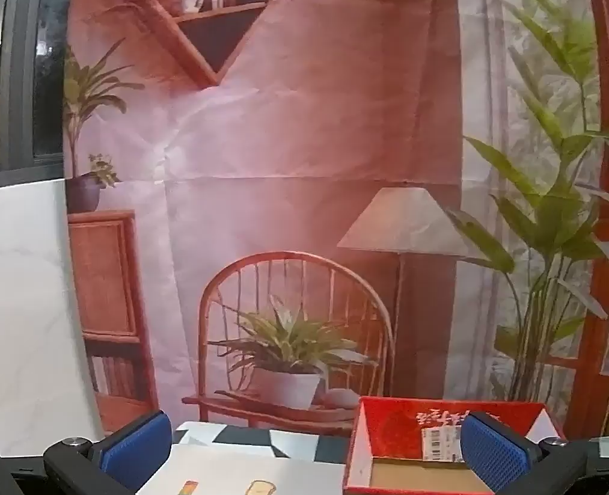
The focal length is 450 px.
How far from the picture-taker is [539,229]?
74.9 centimetres

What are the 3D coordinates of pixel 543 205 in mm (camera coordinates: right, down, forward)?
(436, -88, 741)

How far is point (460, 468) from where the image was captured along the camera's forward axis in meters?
0.634

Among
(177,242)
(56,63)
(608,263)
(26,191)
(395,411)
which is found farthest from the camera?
(56,63)

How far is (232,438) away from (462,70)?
2.597 feet

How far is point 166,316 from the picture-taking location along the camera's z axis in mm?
937

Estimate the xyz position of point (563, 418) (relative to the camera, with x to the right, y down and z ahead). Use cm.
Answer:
(55.3, 34.8, 78.7)

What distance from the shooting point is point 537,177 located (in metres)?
0.734

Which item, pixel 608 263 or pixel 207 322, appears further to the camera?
pixel 207 322

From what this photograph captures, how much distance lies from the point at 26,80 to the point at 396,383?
1.314 meters

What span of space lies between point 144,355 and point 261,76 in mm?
656

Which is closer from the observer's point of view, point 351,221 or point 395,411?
point 395,411

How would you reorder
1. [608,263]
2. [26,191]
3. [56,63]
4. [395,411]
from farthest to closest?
1. [56,63]
2. [26,191]
3. [608,263]
4. [395,411]

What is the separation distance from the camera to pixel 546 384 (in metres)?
0.789

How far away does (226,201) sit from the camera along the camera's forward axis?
2.835 feet

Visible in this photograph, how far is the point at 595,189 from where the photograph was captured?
0.709 metres

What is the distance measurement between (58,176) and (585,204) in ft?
4.250

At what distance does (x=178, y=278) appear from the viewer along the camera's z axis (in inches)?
36.02

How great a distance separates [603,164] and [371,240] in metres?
0.479

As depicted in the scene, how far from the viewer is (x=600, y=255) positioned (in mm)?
726

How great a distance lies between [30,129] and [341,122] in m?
0.955

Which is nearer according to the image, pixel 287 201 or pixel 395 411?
pixel 395 411

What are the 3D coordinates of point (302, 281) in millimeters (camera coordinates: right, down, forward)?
(-4, 64, 861)
